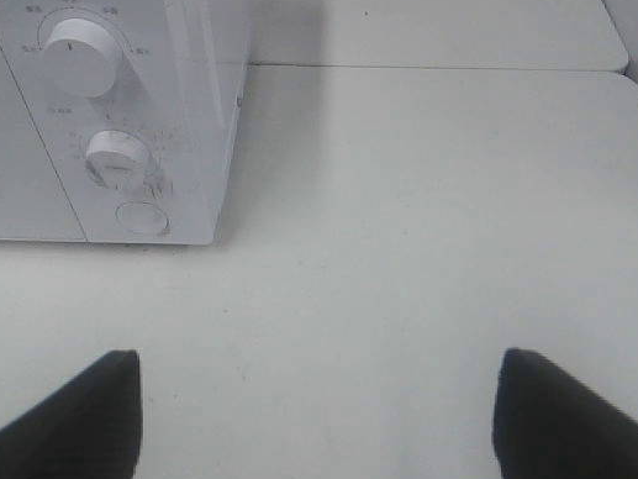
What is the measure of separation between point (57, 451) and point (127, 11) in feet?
0.896

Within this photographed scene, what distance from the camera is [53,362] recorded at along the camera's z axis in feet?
1.356

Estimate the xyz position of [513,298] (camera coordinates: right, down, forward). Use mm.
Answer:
(141, 42, 448)

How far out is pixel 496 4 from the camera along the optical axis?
2.272 ft

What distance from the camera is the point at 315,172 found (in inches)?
20.67

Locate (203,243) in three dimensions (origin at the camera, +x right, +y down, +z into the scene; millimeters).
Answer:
(-85, 3, 452)

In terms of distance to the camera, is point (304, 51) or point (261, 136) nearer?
point (261, 136)

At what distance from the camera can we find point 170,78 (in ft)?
1.113

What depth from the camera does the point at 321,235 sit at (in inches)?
18.98

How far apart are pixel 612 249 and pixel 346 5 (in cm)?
39.5

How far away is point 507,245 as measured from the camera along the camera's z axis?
0.479 metres

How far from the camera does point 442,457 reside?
375 millimetres

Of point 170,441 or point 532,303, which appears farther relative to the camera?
point 532,303

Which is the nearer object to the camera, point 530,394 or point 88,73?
point 530,394

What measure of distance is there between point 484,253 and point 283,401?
19.2 cm

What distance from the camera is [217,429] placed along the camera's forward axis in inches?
15.15

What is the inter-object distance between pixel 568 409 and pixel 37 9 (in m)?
0.312

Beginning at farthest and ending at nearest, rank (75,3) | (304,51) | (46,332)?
(304,51), (46,332), (75,3)

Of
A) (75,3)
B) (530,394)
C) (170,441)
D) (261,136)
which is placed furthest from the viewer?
(261,136)

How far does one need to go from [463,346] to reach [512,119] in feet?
0.823

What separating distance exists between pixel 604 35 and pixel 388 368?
46.7 centimetres

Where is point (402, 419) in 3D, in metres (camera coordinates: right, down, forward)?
(0.053, 0.113, 0.389)

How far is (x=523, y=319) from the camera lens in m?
0.437
